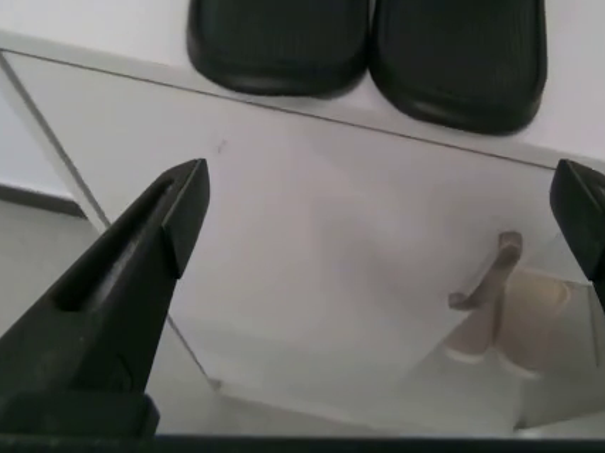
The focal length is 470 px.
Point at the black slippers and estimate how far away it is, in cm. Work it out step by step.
Pixel: (369, 16)
Edges: (187, 38), (544, 38)
Size in pixels = 544 - 187 = 357 px
Real size: about 14.5 cm
Distance = focal length * real size / size in pixels = 470 * 14.5 / 357 = 19.1 cm
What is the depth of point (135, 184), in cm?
27.0
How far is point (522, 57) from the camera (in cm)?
18.6
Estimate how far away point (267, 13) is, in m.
0.18
